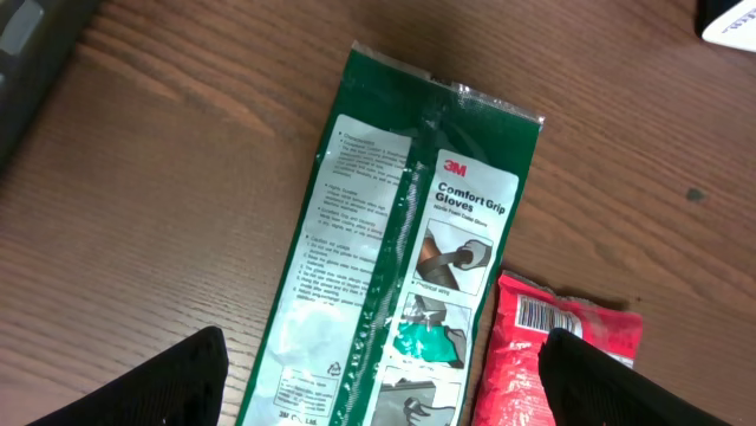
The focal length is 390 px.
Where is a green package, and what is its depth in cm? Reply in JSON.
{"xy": [423, 155], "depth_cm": 24.7}
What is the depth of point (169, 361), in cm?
7.4
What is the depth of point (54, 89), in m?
0.223
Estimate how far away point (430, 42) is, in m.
0.268
